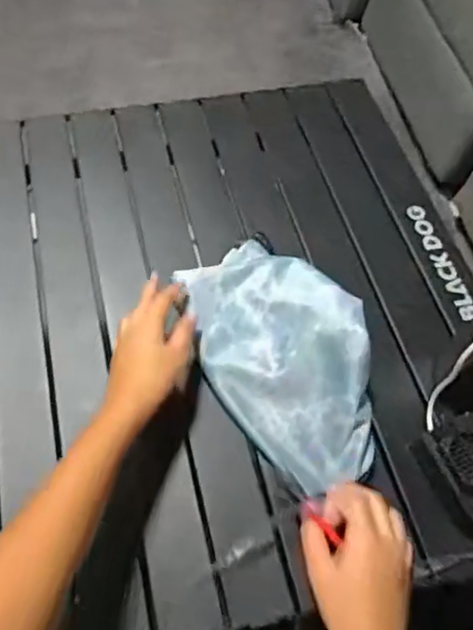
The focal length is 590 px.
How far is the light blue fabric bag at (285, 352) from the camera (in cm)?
55.0
